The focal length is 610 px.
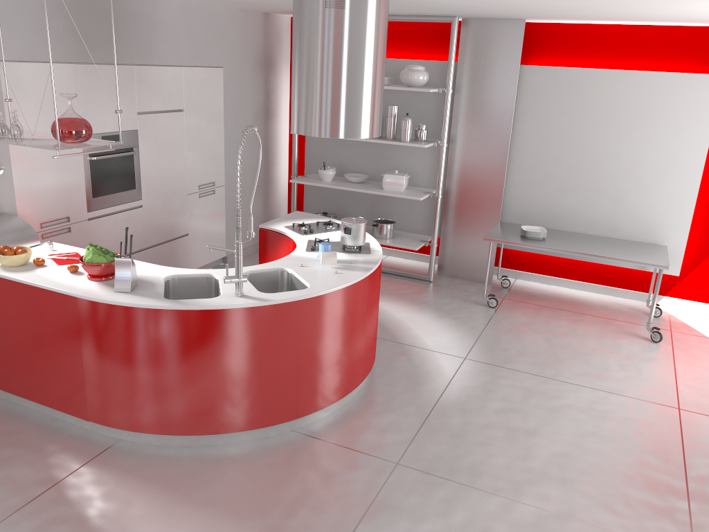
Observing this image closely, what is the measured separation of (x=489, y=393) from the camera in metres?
4.27

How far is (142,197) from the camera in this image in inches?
209

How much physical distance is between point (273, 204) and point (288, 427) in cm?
405

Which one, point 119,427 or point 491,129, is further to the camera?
point 491,129

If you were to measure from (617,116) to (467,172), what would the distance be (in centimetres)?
147

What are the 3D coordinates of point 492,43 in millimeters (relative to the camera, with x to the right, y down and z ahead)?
(1307, -2100, 5811)

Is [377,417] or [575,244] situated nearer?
[377,417]

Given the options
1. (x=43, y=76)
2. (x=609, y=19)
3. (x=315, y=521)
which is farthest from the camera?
(x=609, y=19)

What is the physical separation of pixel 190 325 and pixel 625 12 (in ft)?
12.9

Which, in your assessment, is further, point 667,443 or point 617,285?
point 617,285

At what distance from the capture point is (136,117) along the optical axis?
509 centimetres

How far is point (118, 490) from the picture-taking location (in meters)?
3.14

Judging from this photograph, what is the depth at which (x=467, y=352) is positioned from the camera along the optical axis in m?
4.87

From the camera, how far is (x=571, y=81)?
5.68 meters

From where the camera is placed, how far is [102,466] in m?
3.31

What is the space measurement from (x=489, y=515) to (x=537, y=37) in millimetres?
4646

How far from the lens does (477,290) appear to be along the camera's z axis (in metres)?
6.26

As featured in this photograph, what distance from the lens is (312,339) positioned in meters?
3.57

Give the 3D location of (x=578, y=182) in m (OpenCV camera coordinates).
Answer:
(2.15, -0.80, 5.89)

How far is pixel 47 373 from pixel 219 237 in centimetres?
303

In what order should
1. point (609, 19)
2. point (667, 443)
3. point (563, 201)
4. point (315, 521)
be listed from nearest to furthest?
1. point (315, 521)
2. point (667, 443)
3. point (609, 19)
4. point (563, 201)

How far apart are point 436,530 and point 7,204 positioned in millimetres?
3440

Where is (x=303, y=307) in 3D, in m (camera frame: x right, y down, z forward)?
(-0.29, 0.23, 3.46)
